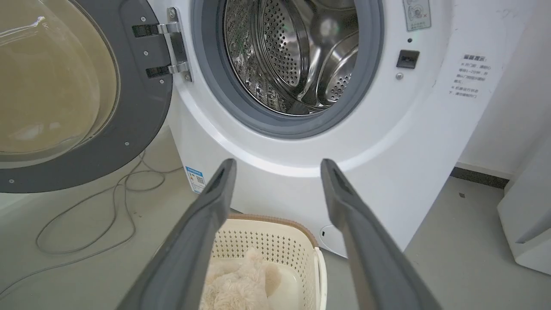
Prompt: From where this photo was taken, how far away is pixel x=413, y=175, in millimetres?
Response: Approximately 326 millimetres.

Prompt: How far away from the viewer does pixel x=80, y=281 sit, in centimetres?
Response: Maybe 50.5 centimetres.

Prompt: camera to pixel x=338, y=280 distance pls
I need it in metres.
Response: Looks like 0.502 metres.

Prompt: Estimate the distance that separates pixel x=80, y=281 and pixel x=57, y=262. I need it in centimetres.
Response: Somewhere around 11.5 centimetres.

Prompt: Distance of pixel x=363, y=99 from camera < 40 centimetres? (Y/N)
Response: Y

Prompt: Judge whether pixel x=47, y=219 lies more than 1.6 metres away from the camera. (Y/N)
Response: N

